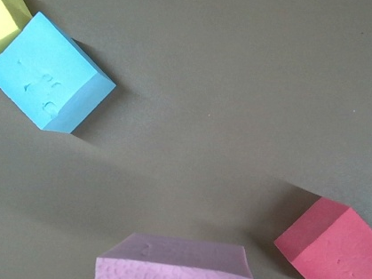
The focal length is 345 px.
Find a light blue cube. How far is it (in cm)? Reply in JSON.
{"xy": [49, 72], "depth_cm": 24.9}
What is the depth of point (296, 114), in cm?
30.7
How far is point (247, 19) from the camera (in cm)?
29.9
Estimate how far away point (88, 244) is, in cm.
32.3
